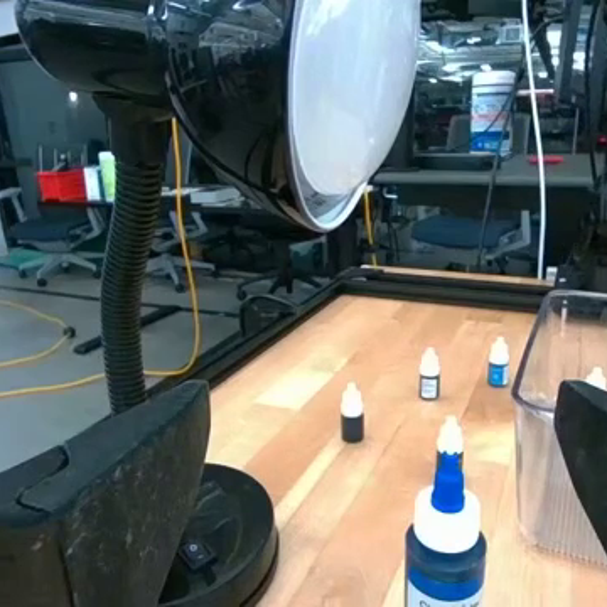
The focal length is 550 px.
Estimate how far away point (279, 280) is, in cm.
241.3
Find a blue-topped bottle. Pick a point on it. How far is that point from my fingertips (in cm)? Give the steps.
Where the fingertips would meet: pixel (389, 405), depth ≈ 11.0 cm
Blue-topped bottle: pixel (444, 538), depth ≈ 21.5 cm
Ahead = object depth - fingertip depth = 21.5 - 11.0 = 10.5 cm
Right of the fingertips ≈ 3.2 cm
Down from the fingertips ≈ 7.1 cm
Total distance = √(ahead² + right² + down²) = √(10.5² + 3.2² + 7.1²) = 13.1 cm
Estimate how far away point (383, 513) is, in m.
0.362
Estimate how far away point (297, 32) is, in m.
0.166
